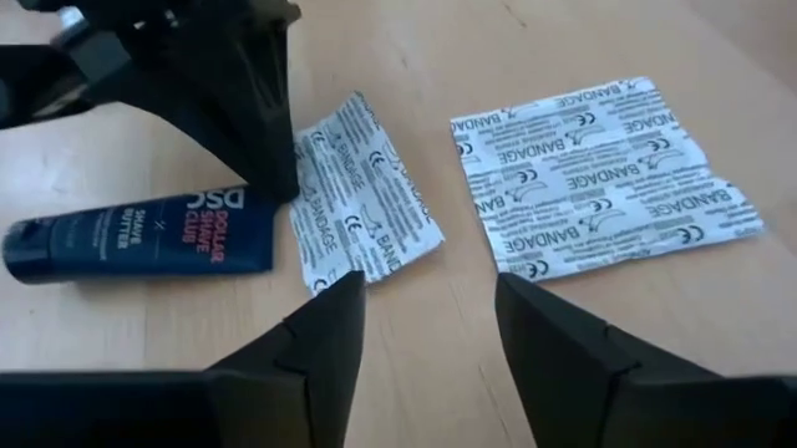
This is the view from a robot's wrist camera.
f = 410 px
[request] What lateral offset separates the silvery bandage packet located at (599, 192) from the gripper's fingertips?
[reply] Around 68 millimeters to the right.
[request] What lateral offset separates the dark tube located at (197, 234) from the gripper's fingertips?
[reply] Around 93 millimeters to the left.
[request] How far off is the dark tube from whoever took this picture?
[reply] Approximately 167 millimeters.
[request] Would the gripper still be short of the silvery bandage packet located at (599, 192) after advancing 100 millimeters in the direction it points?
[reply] No.
